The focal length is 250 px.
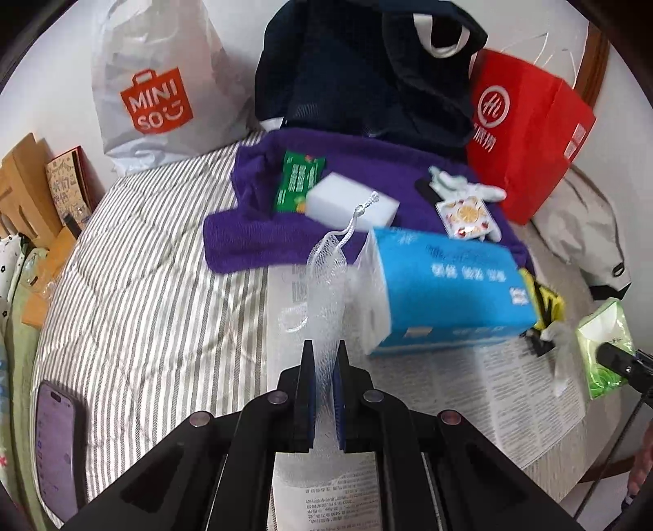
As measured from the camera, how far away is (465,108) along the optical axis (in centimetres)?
31.1

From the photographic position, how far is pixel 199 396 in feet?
0.504

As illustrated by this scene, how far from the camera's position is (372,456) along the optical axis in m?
0.142

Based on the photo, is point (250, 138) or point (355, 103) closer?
point (355, 103)

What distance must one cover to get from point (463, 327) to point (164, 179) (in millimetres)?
391

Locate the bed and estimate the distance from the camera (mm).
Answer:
[143,294], 190 mm

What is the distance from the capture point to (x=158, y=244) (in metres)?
0.223

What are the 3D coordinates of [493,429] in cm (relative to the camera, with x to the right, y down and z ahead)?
(15.0, 12.8, 15.4)

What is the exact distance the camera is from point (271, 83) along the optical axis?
0.297 metres

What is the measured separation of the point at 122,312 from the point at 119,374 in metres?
0.060

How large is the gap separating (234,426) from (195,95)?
35.1 cm

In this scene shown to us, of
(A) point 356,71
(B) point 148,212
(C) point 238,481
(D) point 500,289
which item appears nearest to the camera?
(C) point 238,481

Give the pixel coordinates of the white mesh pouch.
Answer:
(327, 282)

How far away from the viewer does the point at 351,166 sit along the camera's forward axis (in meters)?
0.324

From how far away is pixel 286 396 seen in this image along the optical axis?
8.0 cm

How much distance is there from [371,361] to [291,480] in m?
0.108

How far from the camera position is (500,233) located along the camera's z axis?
0.894 ft

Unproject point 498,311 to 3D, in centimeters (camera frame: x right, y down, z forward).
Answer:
(13.5, 2.1, 15.7)

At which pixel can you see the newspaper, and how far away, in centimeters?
(510, 392), 17.6 centimeters

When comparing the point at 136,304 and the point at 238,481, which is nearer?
the point at 238,481
